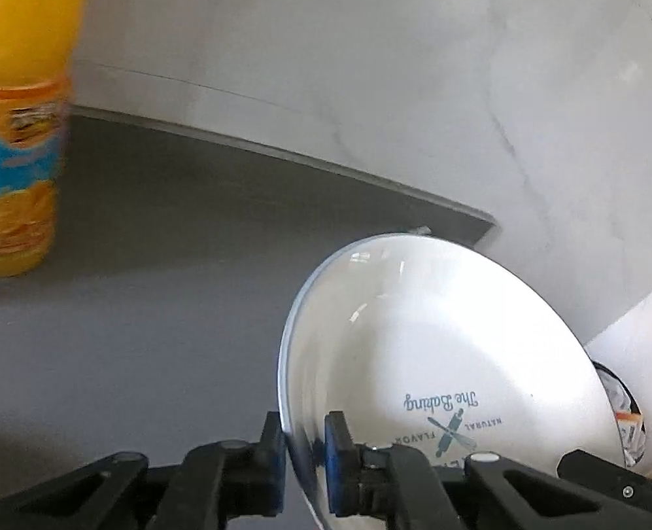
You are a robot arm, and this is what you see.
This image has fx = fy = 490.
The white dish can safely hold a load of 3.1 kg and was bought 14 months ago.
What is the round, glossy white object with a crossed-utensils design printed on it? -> It is a white enamel-style dish with a thin coloured rim.
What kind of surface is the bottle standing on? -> A plain grey counter
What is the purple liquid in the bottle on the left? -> It's orange-yellow, not purple.
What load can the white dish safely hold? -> The white dish can safely hold 3.1 kg.
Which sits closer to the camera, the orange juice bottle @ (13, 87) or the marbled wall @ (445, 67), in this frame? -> orange juice bottle
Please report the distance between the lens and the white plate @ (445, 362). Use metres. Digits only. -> 0.20
